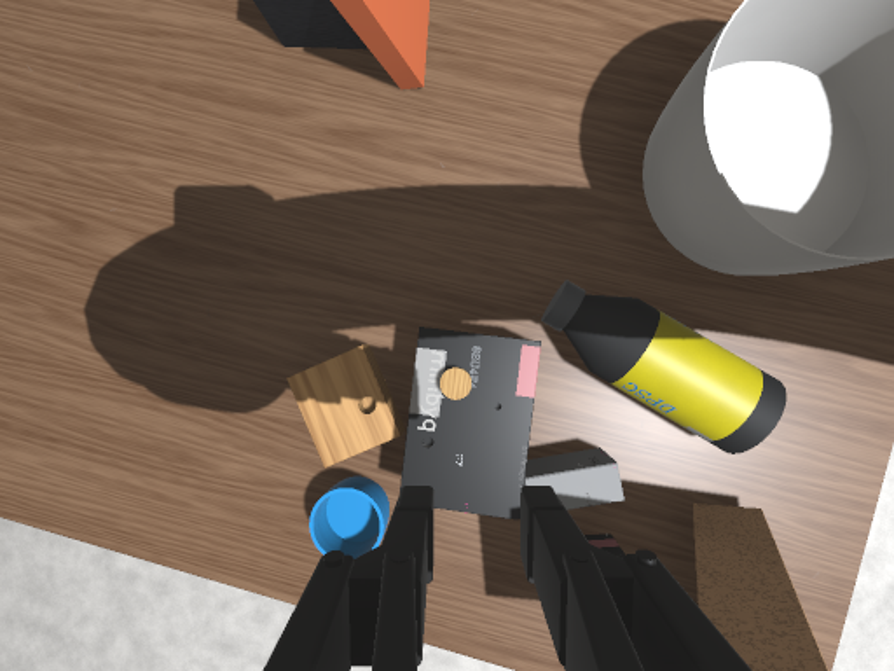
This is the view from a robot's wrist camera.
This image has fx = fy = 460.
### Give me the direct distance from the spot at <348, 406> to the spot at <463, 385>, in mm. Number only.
84

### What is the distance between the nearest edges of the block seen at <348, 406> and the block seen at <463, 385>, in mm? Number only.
7

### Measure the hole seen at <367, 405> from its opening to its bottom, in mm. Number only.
11

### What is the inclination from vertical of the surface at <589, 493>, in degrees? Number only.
90

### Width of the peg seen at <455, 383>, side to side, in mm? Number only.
18

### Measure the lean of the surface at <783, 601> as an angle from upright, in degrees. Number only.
0

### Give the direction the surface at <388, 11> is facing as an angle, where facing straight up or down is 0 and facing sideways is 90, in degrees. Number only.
75

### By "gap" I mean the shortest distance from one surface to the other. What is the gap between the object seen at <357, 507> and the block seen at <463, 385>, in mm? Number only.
18

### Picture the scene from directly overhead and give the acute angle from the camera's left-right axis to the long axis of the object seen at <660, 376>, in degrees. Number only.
31

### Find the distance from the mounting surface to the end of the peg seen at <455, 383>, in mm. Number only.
7

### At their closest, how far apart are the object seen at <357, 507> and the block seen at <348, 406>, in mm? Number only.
14

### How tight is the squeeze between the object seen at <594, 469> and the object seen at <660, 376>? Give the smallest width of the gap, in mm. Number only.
39

